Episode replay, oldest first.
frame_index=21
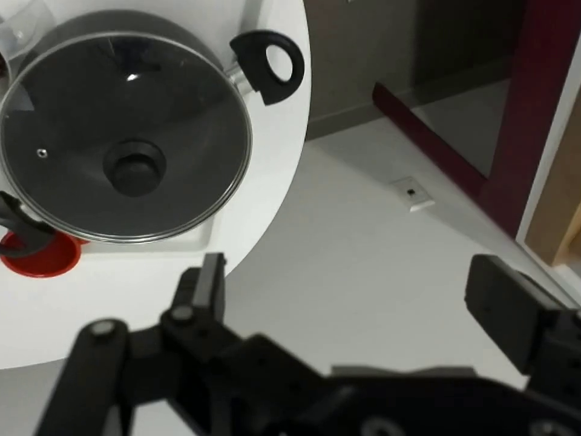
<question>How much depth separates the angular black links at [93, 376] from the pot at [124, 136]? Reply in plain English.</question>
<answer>Subtracting the depth of the angular black links at [93, 376] from that of the pot at [124, 136] gives 12.8 inches.</answer>
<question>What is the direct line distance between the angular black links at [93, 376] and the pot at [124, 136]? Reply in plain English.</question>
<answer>The estimated distance from the pot at [124, 136] to the angular black links at [93, 376] is 14.3 inches.</answer>
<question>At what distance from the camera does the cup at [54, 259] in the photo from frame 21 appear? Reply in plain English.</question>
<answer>The cup at [54, 259] in the photo from frame 21 lies at roughly 21.6 inches from the camera.</answer>
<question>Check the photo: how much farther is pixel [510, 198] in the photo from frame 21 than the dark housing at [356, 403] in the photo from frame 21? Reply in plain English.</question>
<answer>Seen from the camera, pixel [510, 198] in the photo from frame 21 lies further off than the dark housing at [356, 403] in the photo from frame 21 by about 36.6 inches.</answer>
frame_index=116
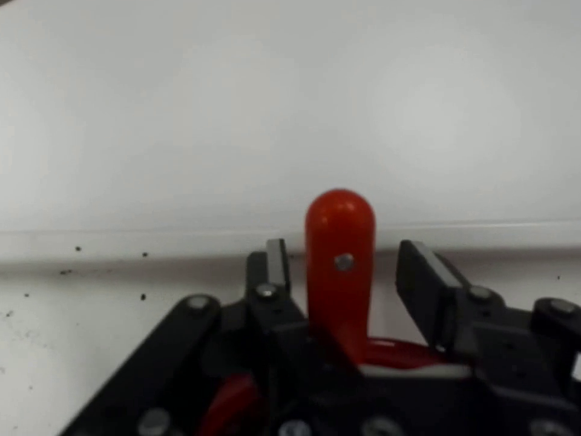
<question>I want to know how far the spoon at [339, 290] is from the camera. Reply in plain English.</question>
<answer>The distance between the camera and the spoon at [339, 290] comes out to 5.6 inches.</answer>
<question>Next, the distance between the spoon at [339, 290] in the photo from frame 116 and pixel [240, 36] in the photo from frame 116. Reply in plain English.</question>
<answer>The vector from the spoon at [339, 290] in the photo from frame 116 to pixel [240, 36] in the photo from frame 116 has a length of 5.3 inches.</answer>
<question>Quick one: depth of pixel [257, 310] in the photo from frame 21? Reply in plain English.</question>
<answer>The camera is separated from pixel [257, 310] in the photo from frame 21 by 36.2 inches.</answer>
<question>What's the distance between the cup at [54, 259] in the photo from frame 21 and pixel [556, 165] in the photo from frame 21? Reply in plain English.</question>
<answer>The cup at [54, 259] in the photo from frame 21 and pixel [556, 165] in the photo from frame 21 sit about 33.8 inches from each other.</answer>
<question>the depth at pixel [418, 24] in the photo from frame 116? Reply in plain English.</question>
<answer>Looking through the camera, pixel [418, 24] in the photo from frame 116 is about 8.5 inches away.</answer>
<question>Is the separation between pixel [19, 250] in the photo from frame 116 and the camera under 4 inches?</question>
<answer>No.</answer>
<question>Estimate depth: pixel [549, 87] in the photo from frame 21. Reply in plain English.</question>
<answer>From where the picture was taken, pixel [549, 87] in the photo from frame 21 is about 31.6 inches away.</answer>
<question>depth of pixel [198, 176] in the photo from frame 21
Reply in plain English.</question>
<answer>Pixel [198, 176] in the photo from frame 21 lies at roughly 18.7 inches from the camera.</answer>
